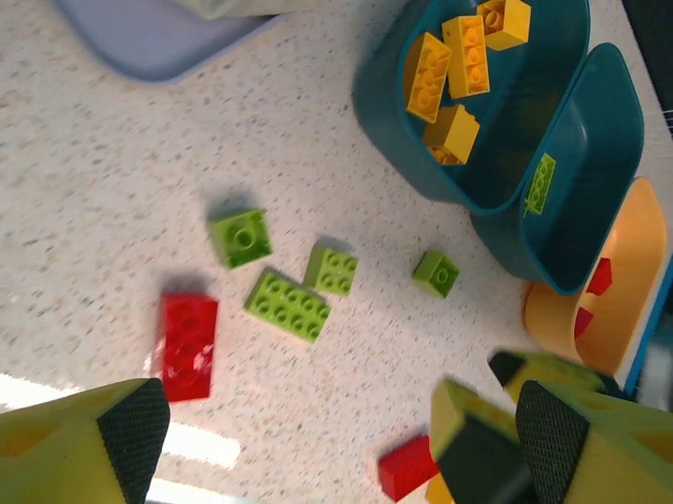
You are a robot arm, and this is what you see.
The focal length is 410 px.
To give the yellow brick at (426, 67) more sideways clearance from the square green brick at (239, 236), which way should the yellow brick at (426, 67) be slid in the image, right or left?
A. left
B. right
B
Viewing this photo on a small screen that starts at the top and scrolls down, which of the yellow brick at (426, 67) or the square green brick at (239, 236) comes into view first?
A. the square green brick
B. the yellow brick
B
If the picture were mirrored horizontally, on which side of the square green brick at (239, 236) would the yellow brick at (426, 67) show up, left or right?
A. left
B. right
A
